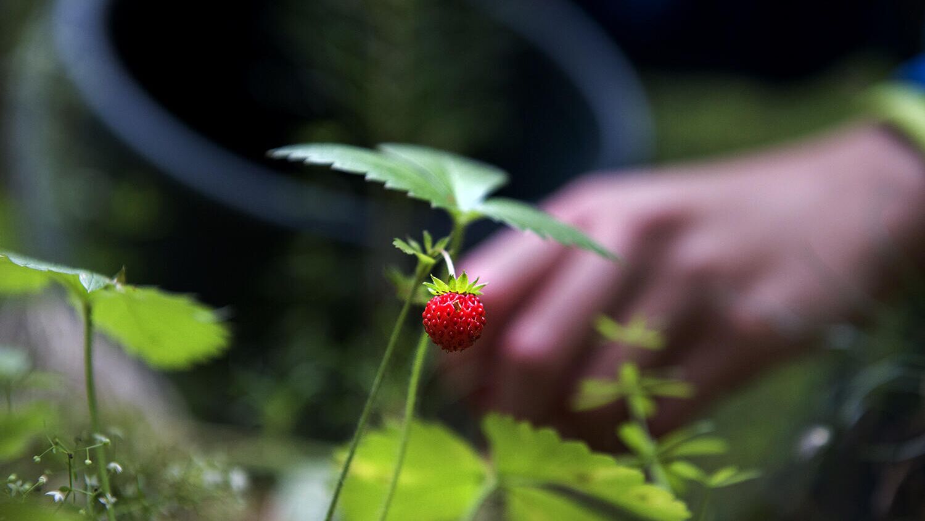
Quick question, how long is the green sepal on berry (metres)?
Answer: 0.012m
Let me know the depth of the green sepal on berry.
A: 0.231m
B: 0.475m
C: 0.976m
Answer: A: 0.231m
Camera distance of the serrated green leaf near (374, 170)?
A: 1.130m
B: 0.541m
C: 0.259m
Answer: C: 0.259m
What gripper opening do I need for the red wild strawberry (metres)?
Answer: 0.012m
